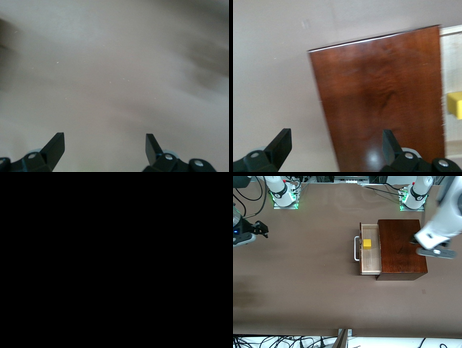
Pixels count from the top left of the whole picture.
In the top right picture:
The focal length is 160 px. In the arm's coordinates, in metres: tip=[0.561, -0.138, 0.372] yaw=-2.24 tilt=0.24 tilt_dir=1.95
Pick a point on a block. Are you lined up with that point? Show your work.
Block: at (460, 104)
Spot straight below the gripper: (349, 82)
Gap right in the image ≈ 0.257 m
Gap up in the image ≈ -0.067 m
Image right, in the arm's axes = (cos(yaw), sin(yaw)) = (cos(-2.24), sin(-2.24)) = (-0.620, -0.784)
Image up, in the arm's axes = (-sin(yaw), cos(yaw)) = (0.784, -0.620)
Move = gap right × image right + gap up × image up = 0.257 × (-0.620, -0.784) + (-0.067) × (0.784, -0.620) = (-0.212, -0.160) m
Goal = tip + move = (0.561, -0.138) + (-0.212, -0.160) = (0.349, -0.298) m
Distance to move = √((-0.212)² + (-0.160)²) = 0.266 m
Lined up (within 0.02 m)? 0.266 ≥ 0.02, so no
